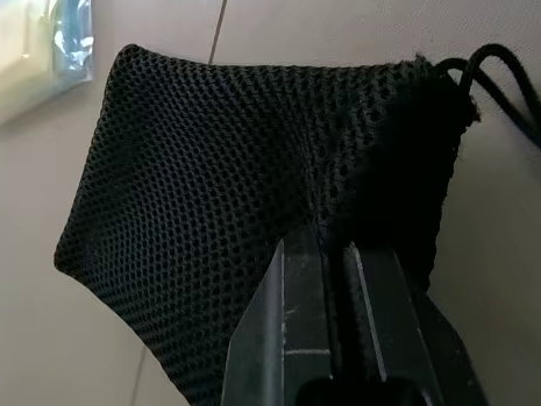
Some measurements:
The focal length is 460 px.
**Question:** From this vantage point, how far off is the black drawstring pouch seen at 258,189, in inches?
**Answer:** In camera coordinates, the black drawstring pouch seen at 258,189 has a depth of 4.5 in.

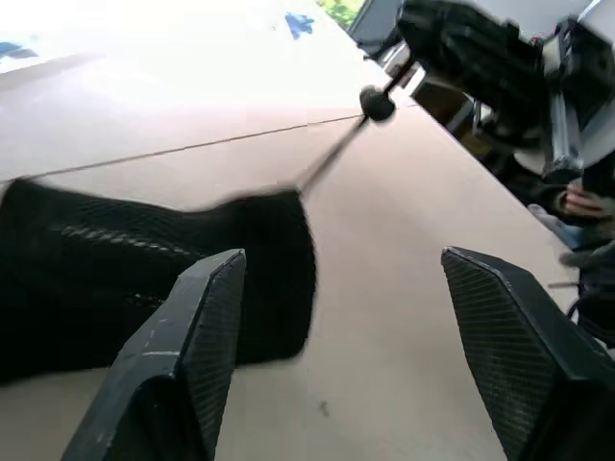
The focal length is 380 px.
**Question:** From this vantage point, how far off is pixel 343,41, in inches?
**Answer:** In camera coordinates, pixel 343,41 has a depth of 26.1 in.

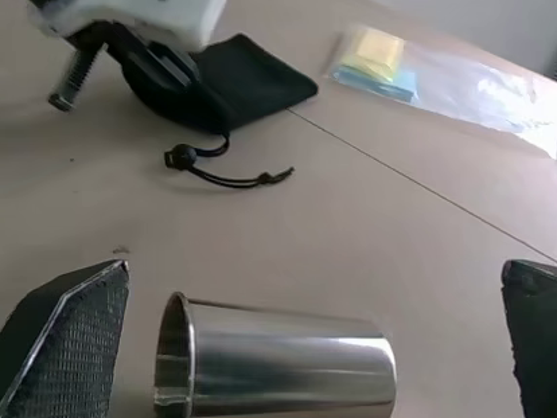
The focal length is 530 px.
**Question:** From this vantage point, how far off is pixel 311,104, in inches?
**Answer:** In camera coordinates, pixel 311,104 has a depth of 17.6 in.

